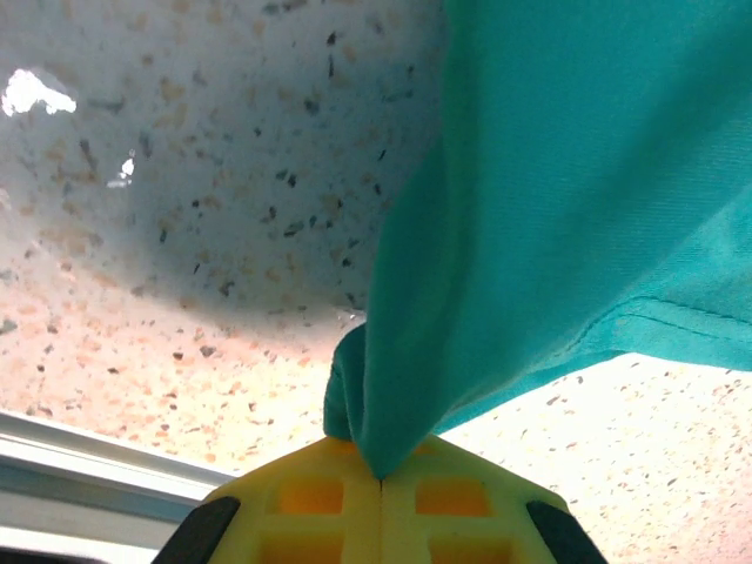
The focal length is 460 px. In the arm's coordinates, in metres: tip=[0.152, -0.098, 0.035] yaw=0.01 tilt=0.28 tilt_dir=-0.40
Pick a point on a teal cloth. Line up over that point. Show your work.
Teal cloth: at (559, 193)
Going straight down, the gripper lands at: (355, 360)
Gap right in the picture ≈ 0.034 m
Gap up in the picture ≈ 0.048 m
Picture right, in the arm's axes = (cos(yaw), sin(yaw)) = (cos(0.01), sin(0.01)) = (1.000, 0.010)
Picture up, in the arm's axes = (-sin(yaw), cos(yaw)) = (-0.010, 1.000)
Move = gap right · picture right + gap up · picture up = 0.034 · (1.000, 0.010) + 0.048 · (-0.010, 1.000) = (0.034, 0.048) m
New position = tip + move = (0.152, -0.098) + (0.034, 0.048) = (0.186, -0.050) m
Length of the move = √(0.034² + 0.048²) = 0.059 m
Lined up before the move (within 0.02 m)? 0.059 ≥ 0.02, so no
